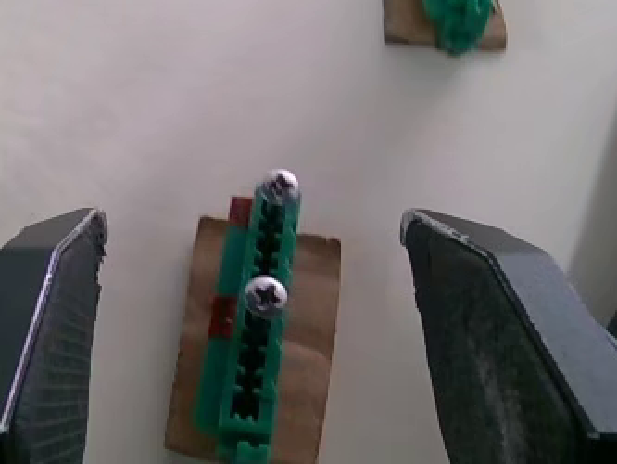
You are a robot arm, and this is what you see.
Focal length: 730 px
Of the spot at [69, 442] and the small green screw strip at [254, 348], the more remote from the camera is the small green screw strip at [254, 348].
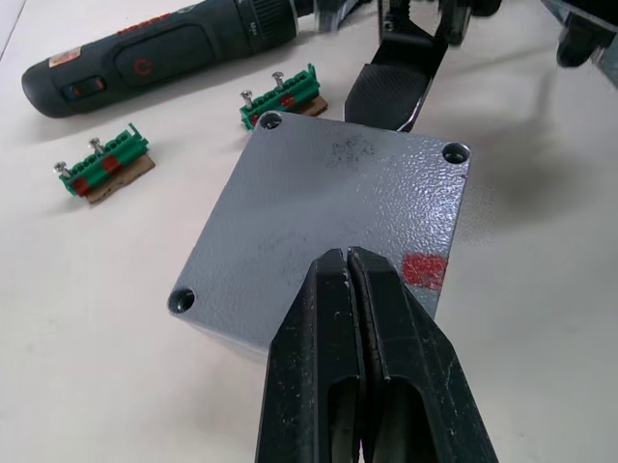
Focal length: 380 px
Of the spot at [364, 348] and the spot at [481, 13], the more remote from the camera is the spot at [481, 13].
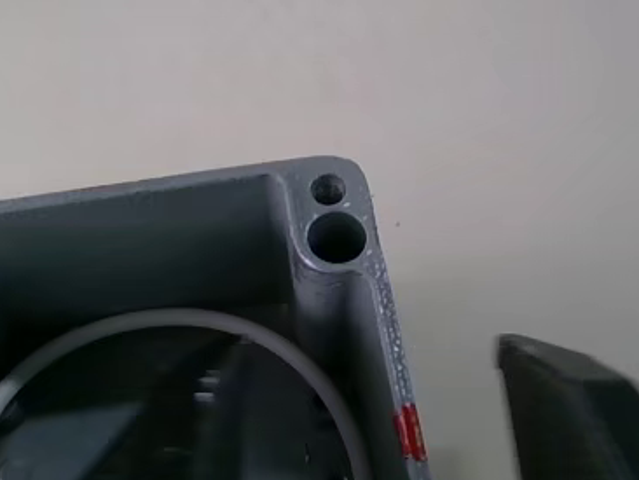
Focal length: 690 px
Of the spot at [571, 315] and the spot at [278, 105], the more remote from the camera is the spot at [278, 105].
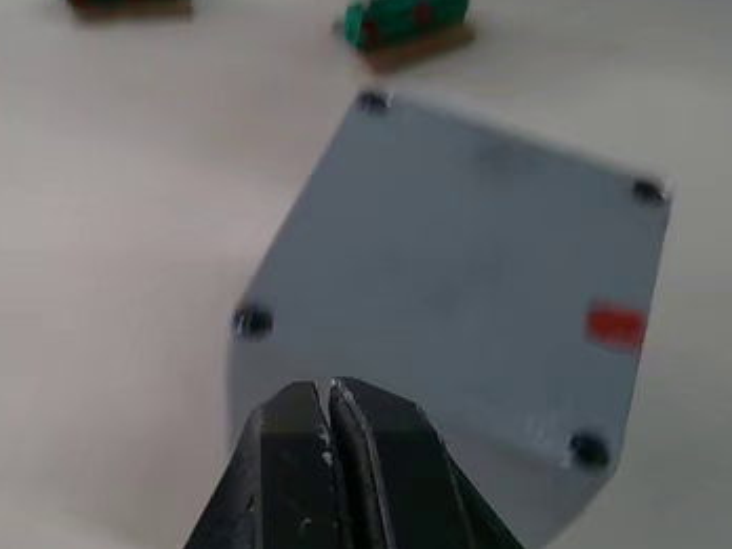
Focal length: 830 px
Of the lid at [476, 249] and the spot at [482, 28], the more remote from the camera is the spot at [482, 28].
